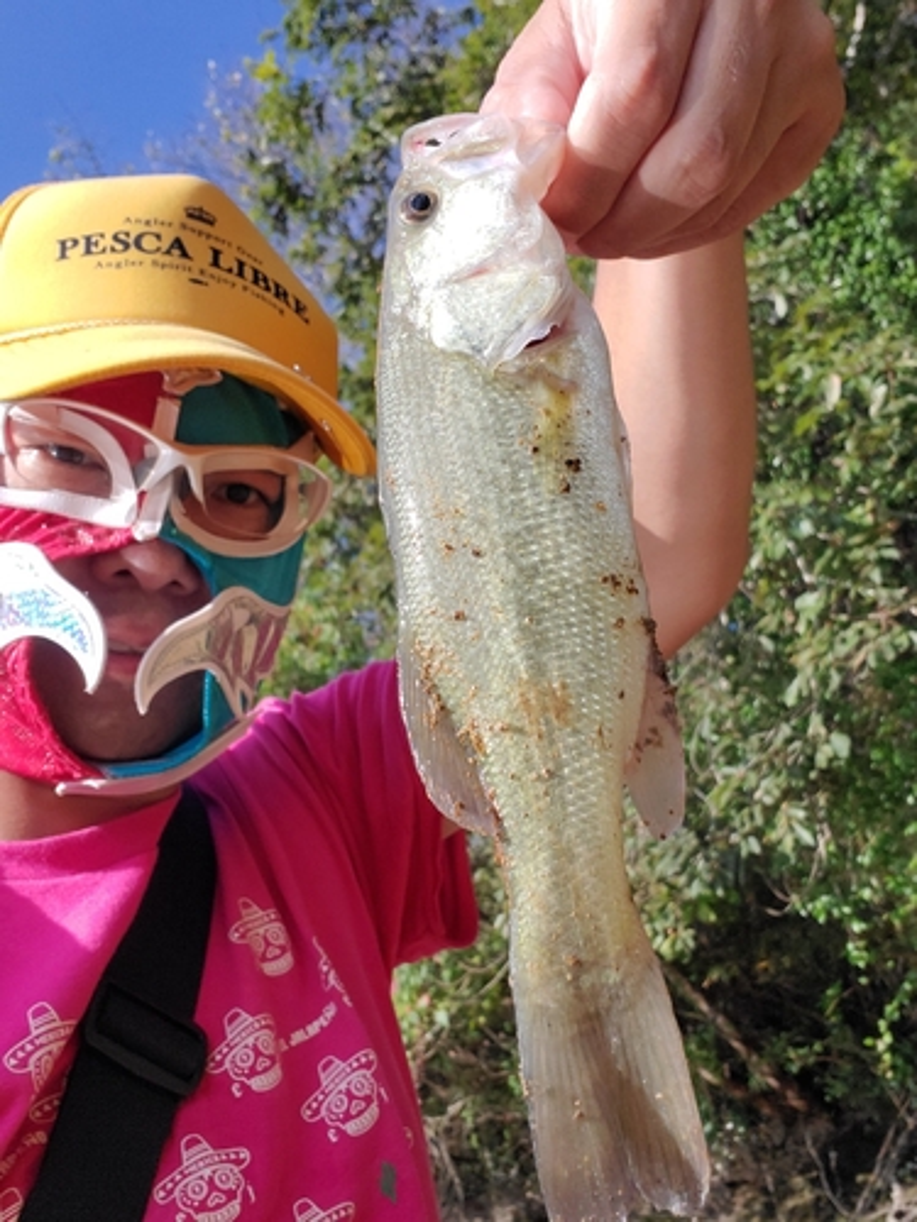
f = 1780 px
Tell me the distance between pixel [407, 326] and the strap buckle at pixel [145, 1039]. Reply in plain English.
Answer: Somewhere around 31 cm.
How far back from the lens is the strap buckle at pixel [145, 1039]? Reply in plain English.
Answer: Around 74 cm.
Which is at a greater distance from the camera, pixel [245, 328] or pixel [742, 72]? Reply in plain English.
Answer: Pixel [245, 328] lies farther out.
depth of pixel [407, 326]
Reply in plain English.
Answer: About 66 cm from the camera.
Checking: how far is pixel [245, 328] from pixel [742, 72]? Reply in plain English.
Answer: Around 32 cm, point to point.
Depth estimate for pixel [558, 40], please. Reply in plain English.
Answer: 72 cm, roughly.
